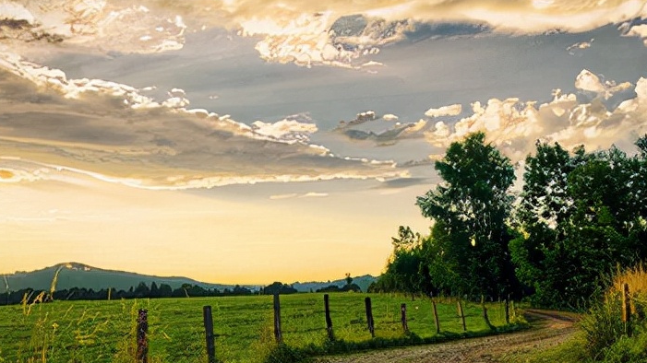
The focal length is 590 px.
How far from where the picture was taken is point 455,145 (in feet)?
176

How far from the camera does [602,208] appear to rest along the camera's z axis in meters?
48.8

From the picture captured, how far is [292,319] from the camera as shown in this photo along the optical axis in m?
39.1

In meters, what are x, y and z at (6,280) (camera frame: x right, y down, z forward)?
(-4.44, 1.40, 8.00)

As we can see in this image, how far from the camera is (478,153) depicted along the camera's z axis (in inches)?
2112

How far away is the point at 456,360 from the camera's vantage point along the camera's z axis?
1678 cm

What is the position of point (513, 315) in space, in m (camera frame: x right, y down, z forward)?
(11.59, 8.26, 38.25)

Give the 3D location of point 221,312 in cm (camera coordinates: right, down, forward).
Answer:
(-826, 1056, 4757)

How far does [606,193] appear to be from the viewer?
166 feet

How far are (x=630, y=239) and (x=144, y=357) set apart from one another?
4591 cm

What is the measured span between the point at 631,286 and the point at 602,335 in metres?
1.43

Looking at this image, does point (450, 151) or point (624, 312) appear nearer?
point (624, 312)

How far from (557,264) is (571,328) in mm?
24052

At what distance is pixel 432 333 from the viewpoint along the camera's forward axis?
26083 millimetres

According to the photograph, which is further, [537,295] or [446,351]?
[537,295]

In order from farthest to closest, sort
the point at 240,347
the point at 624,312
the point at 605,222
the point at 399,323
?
the point at 605,222
the point at 399,323
the point at 240,347
the point at 624,312

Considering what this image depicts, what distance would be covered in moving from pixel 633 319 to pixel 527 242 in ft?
133

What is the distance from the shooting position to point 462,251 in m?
52.7

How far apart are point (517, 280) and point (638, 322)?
46.7 m

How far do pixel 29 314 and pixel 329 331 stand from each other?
13229mm

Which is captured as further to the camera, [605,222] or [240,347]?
[605,222]

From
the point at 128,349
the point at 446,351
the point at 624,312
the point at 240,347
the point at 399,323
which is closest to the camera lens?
the point at 128,349

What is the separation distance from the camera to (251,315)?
44228 millimetres
